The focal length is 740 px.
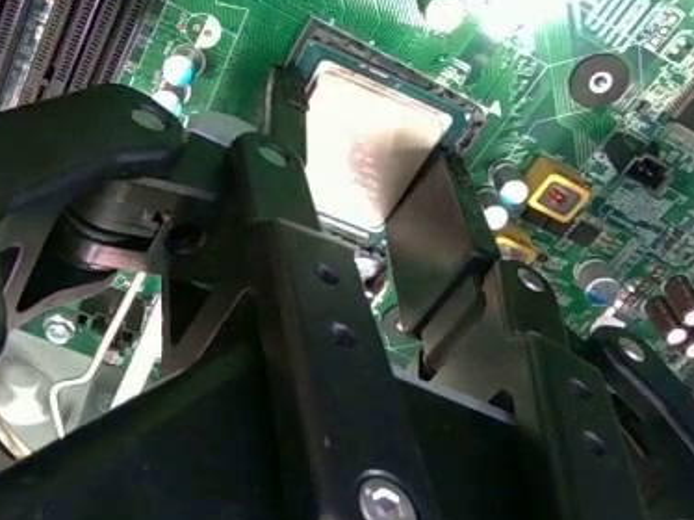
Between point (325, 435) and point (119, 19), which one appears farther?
point (119, 19)

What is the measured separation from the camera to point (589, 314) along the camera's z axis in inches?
7.47

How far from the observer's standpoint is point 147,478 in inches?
2.50

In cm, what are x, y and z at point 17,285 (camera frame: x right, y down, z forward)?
(-4.2, 0.3, 9.2)

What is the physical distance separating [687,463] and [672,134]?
78mm

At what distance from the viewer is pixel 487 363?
0.369 feet

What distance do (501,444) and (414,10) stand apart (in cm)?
8.6

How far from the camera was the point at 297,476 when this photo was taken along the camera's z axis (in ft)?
0.221

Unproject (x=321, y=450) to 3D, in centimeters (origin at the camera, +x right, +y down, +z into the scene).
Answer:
(-0.2, 1.7, 6.8)

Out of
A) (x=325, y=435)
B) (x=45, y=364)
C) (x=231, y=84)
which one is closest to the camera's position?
(x=325, y=435)

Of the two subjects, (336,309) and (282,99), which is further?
(282,99)

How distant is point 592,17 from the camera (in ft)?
0.469

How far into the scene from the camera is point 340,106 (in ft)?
0.474

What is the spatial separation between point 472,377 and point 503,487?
0.100 ft

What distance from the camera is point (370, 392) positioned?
77 millimetres

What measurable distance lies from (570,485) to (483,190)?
0.092 metres

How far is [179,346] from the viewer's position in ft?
0.352

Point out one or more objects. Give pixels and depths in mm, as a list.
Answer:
- cpu (370, 138): 150 mm
